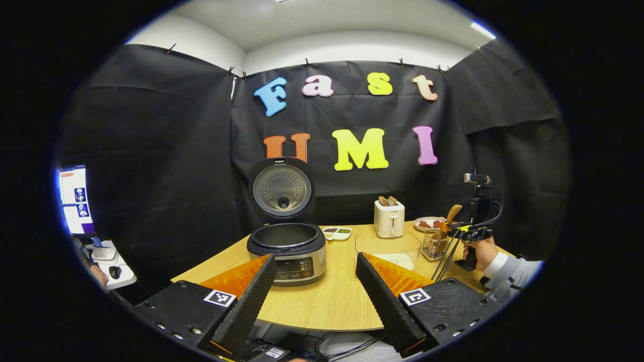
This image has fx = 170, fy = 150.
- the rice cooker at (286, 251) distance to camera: 0.37 metres.
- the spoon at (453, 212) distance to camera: 0.39 metres.
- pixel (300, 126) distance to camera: 1.05 metres.
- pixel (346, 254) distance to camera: 0.58 metres.
